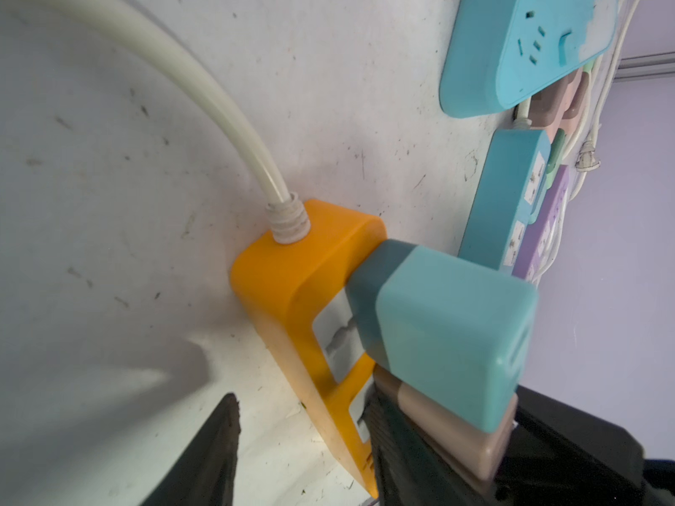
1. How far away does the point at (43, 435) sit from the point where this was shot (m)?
0.067 metres.
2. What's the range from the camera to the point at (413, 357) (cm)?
9.1 centimetres.
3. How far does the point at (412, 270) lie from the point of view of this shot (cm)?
9.2 centimetres.
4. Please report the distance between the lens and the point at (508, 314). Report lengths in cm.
7.6 centimetres.
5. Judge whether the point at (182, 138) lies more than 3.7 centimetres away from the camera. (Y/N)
Y.
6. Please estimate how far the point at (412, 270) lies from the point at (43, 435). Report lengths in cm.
11.0 centimetres.
